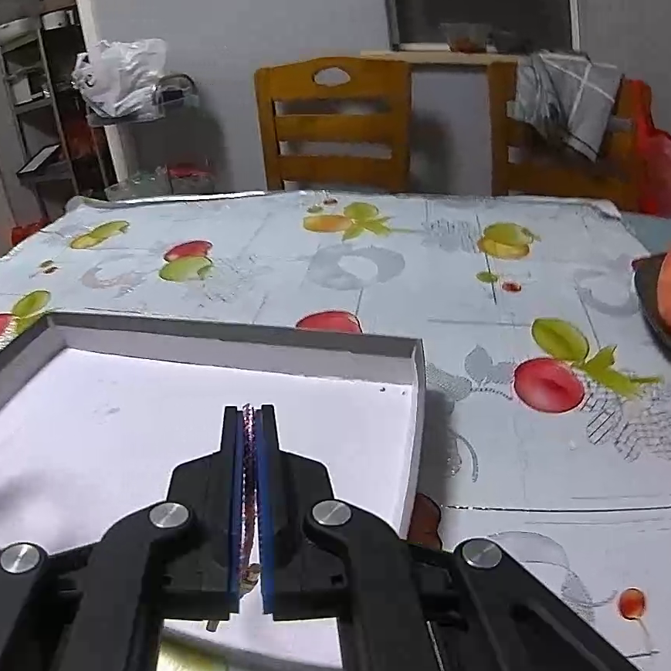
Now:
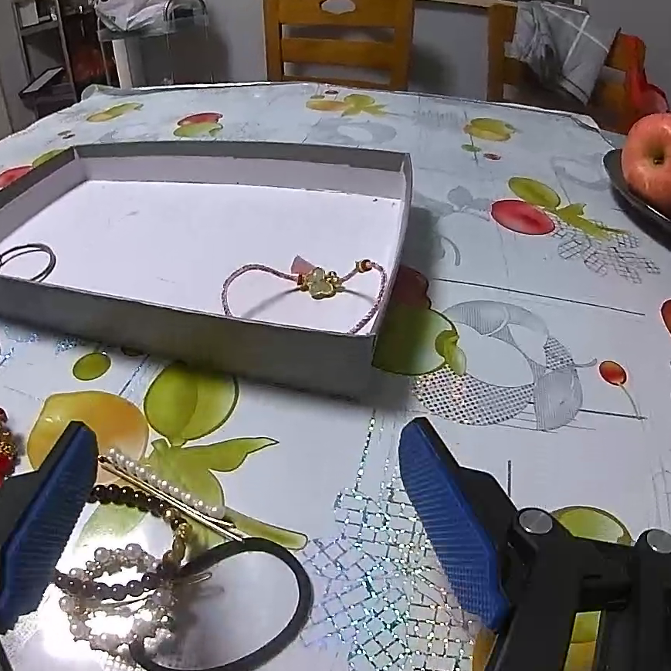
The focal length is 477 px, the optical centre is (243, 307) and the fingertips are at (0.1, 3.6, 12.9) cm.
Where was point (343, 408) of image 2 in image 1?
out of view
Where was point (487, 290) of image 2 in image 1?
[505, 516]
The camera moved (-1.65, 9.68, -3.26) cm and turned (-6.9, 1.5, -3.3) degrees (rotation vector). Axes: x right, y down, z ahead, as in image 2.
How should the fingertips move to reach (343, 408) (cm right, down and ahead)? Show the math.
Match in image 1: out of view, so can't triangulate
Depth: about 19.3 cm
Right of the camera = (x - centre x) * depth / focal length = (343 - 243) * 19.3 / 477 = 4.0 cm
Down from the camera = (y - centre y) * depth / focal length = (408 - 307) * 19.3 / 477 = 4.1 cm
Offset = (right, down, depth) - fingertips = (4.0, 4.1, 19.3) - (0.1, 3.6, 12.9) = (3.9, 0.5, 6.4) cm
Between the fingers? no
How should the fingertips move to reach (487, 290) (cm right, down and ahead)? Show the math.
Match in image 1: (505, 516)
Lens distortion: too large to triangulate
Depth: about 24.4 cm
Right of the camera: about 13.7 cm
Down from the camera: about -1.0 cm
Offset = (right, down, depth) - fingertips = (13.7, -1.0, 24.4) - (0.1, 3.6, 12.9) = (13.6, -4.6, 11.5) cm
Between the fingers? no
